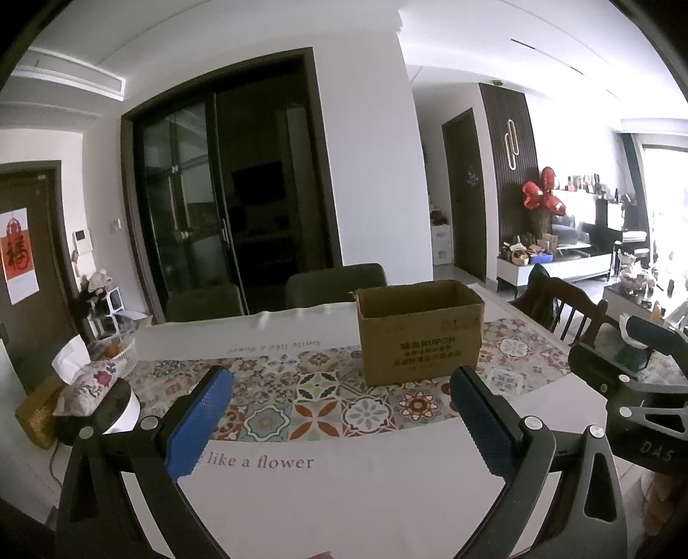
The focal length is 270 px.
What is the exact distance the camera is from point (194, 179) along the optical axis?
1529mm

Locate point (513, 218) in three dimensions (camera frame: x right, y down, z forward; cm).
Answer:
(185.2, -79.4, 231.8)

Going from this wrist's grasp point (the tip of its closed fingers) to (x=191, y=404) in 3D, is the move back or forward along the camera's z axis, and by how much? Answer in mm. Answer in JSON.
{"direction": "back", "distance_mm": 53}

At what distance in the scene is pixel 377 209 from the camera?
156.0cm

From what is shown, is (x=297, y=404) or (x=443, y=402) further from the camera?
(x=297, y=404)

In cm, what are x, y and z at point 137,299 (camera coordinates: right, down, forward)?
(-161.5, 5.4, 165.0)

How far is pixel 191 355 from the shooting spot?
0.675 m

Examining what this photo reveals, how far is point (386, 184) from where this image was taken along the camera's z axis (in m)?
1.513

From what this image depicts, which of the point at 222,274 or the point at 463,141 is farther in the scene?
the point at 463,141

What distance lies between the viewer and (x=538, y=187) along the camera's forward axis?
2.079 meters

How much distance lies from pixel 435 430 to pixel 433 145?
416.3 centimetres

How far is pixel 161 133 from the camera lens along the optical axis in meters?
1.368

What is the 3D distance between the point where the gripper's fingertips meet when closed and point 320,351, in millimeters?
526

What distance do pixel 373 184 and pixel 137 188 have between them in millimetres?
1756

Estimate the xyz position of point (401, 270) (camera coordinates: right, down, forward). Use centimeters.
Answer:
(39.9, -14.1, 170.0)

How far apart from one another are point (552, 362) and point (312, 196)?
62.38 inches

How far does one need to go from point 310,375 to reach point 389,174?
4.442 feet

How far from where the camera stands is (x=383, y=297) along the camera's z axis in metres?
0.568

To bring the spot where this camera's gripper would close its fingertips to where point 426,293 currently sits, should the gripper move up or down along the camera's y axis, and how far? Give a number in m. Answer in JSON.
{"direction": "up", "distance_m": 0.032}

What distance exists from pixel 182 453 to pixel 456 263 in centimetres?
399.2

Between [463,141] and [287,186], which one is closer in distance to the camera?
[287,186]

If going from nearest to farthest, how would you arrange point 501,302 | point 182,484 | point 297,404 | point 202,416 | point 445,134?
point 202,416, point 182,484, point 297,404, point 501,302, point 445,134

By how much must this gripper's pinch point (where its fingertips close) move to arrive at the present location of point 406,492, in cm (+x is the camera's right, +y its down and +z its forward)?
(8.5, 22.5, 13.4)

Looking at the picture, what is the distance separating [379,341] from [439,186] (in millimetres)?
3895

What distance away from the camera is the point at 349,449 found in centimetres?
35.2

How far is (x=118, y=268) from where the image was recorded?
1554 mm

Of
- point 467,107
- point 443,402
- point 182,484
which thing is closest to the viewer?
point 182,484
